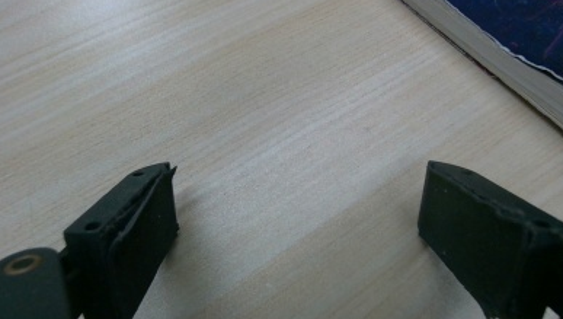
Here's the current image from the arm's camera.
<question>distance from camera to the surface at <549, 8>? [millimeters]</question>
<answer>128 millimetres</answer>
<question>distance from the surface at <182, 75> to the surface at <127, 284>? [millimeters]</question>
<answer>85 millimetres</answer>
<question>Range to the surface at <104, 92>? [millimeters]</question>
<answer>120 millimetres</answer>
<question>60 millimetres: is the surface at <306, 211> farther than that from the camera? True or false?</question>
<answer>true</answer>
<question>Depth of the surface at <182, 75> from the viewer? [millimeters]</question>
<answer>124 millimetres</answer>
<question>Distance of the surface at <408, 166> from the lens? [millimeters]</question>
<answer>112 millimetres</answer>
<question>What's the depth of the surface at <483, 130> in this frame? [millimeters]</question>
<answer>118 millimetres</answer>
